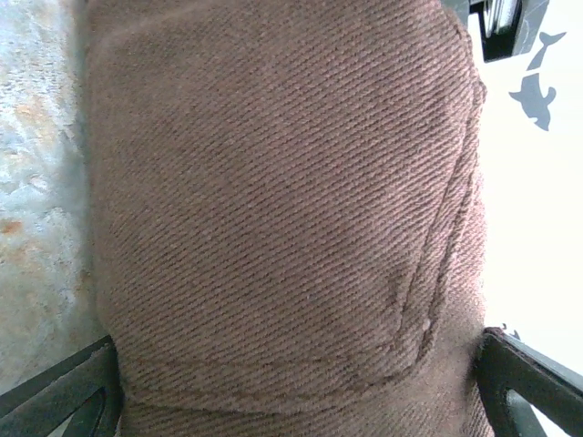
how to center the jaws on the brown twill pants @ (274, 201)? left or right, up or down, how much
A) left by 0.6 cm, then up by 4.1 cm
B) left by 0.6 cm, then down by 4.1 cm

A

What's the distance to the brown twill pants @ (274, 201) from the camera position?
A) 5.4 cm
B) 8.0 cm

B

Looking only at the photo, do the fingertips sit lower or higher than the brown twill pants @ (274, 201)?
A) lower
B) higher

A

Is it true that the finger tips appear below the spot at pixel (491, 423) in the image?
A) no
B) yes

A

